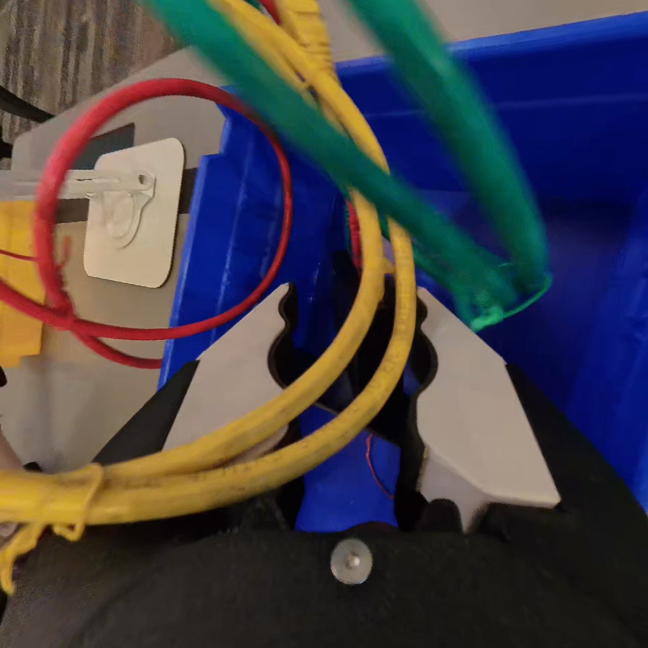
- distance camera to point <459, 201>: 0.20 m
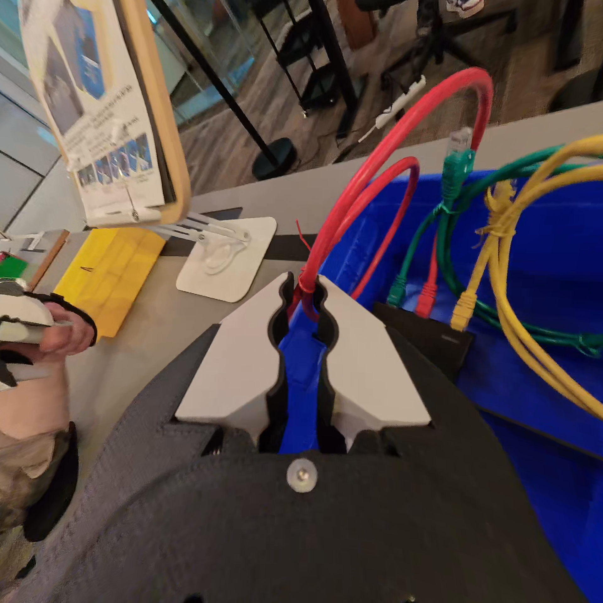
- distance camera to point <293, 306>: 0.14 m
